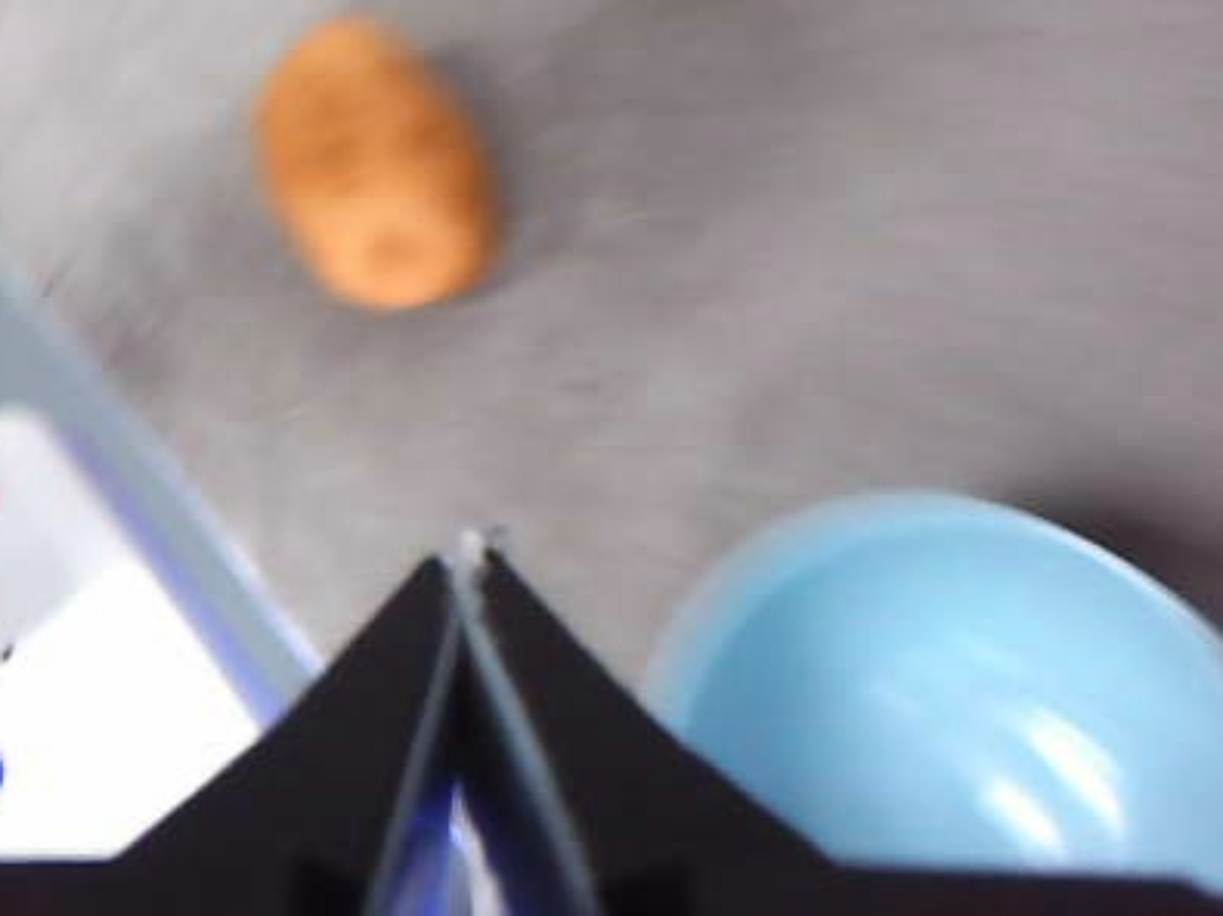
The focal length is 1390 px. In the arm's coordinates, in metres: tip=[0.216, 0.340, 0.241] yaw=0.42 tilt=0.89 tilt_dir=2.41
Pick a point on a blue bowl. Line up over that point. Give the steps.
Blue bowl: at (939, 679)
Where the gripper would land: (905, 800)
Gap right in the image ≈ 0.012 m
Gap up in the image ≈ 0.024 m
Image right, in the arm's axes = (cos(yaw), sin(yaw)) = (cos(0.42), sin(0.42)) = (0.913, 0.408)
Image up, in the arm's axes = (-sin(yaw), cos(yaw)) = (-0.408, 0.913)
Move = gap right × image right + gap up × image up = 0.012 × (0.913, 0.408) + 0.024 × (-0.408, 0.913) = (0.001, 0.027) m
Target = tip + move = (0.216, 0.340) + (0.001, 0.027) = (0.217, 0.367) m
Distance to move = √(0.001² + 0.027²) = 0.027 m
Already lined up (within 0.02 m)? 0.027 ≥ 0.02, so no
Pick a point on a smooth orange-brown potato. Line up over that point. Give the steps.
Smooth orange-brown potato: at (376, 168)
Where the gripper would land: (905, 800)
Gap right in the image ≈ -0.113 m
Gap up in the image ≈ 0.163 m
Image right, in the arm's axes = (cos(yaw), sin(yaw)) = (cos(0.42), sin(0.42)) = (0.913, 0.408)
Image up, in the arm's axes = (-sin(yaw), cos(yaw)) = (-0.408, 0.913)
Move = gap right × image right + gap up × image up = -0.113 × (0.913, 0.408) + 0.163 × (-0.408, 0.913) = (-0.170, 0.103) m
Target = tip + move = (0.216, 0.340) + (-0.170, 0.103) = (0.046, 0.443) m
Distance to move = √((-0.170)² + 0.103²) = 0.199 m
Already lined up (within 0.02 m)? 0.199 ≥ 0.02, so no
